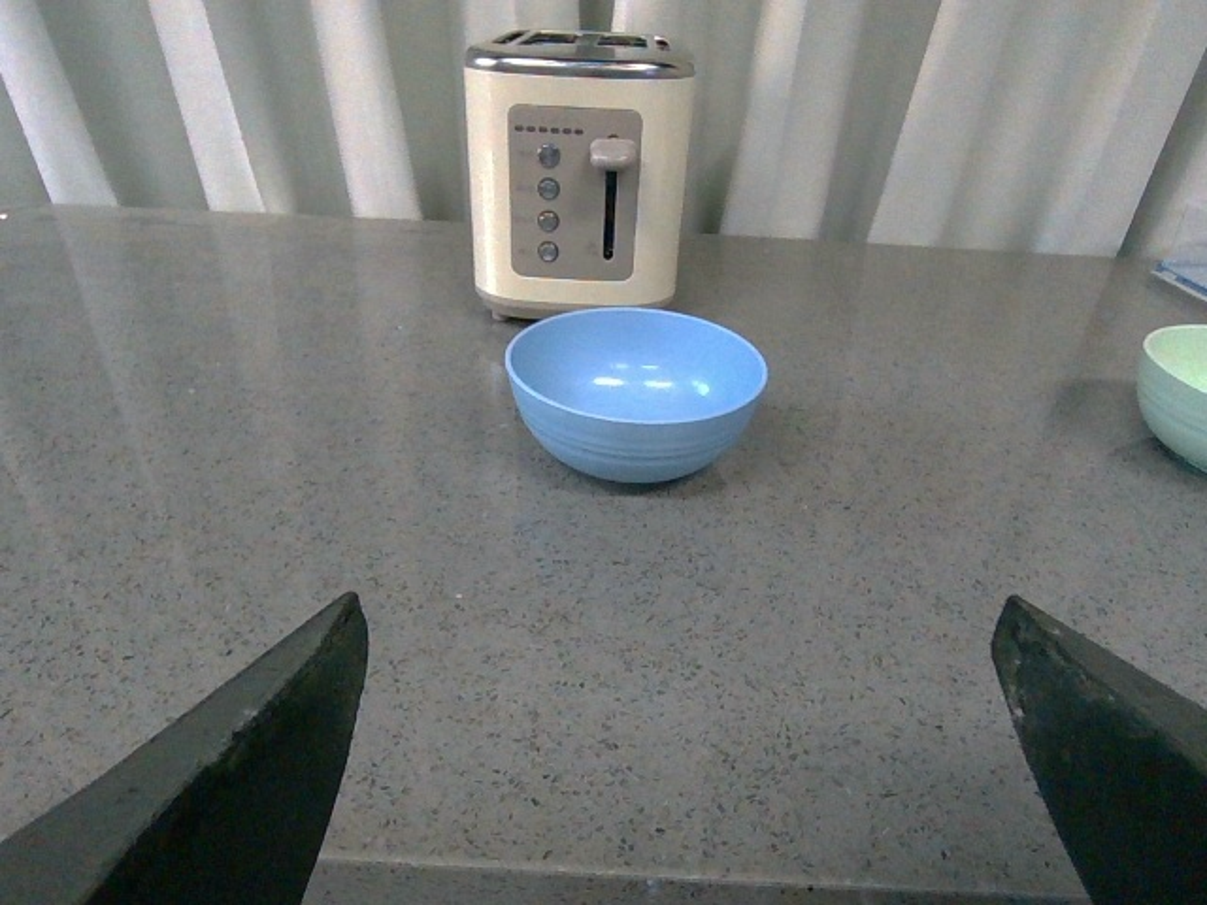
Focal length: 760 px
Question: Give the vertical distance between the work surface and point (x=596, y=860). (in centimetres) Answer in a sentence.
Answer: Its height is 0.0 centimeters.

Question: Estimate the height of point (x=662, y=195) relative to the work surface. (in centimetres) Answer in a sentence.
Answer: It's 10.6 centimeters up.

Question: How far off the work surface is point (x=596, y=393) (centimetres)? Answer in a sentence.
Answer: It's 1.5 centimeters up.

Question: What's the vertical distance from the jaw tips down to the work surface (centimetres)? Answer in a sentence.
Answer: The drop is 14.6 centimeters.

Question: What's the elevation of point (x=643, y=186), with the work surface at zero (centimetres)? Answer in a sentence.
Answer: Its height is 11.3 centimeters.

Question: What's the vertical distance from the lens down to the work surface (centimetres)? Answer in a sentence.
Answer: The camera is at 21.7 centimeters.

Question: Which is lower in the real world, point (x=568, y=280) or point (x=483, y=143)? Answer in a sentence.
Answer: It's point (x=568, y=280).

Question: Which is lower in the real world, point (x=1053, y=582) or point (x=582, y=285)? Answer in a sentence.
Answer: Point (x=1053, y=582) is lower.

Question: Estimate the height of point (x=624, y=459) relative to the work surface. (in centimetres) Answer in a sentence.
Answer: Its height is 3.1 centimeters.

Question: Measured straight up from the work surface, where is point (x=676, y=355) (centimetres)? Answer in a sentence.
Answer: It's 3.6 centimeters up.

